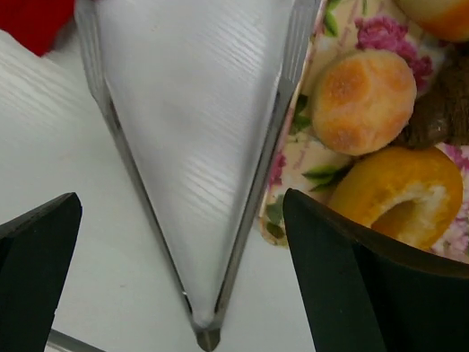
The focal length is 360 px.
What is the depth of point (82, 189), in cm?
25.3
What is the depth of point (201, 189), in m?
0.261
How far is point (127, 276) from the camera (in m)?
0.279
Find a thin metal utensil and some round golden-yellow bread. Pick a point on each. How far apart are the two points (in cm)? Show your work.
Thin metal utensil: at (304, 4), depth ≈ 22.2 cm
Round golden-yellow bread: at (402, 193), depth ≈ 21.8 cm
Difference in the image plane ≈ 13.3 cm
Depth difference = 22.2 - 21.8 = 0.4 cm
Distance = √(difference in the image plane² + depth difference²) = √(13.3² + 0.4²) = 13.3 cm
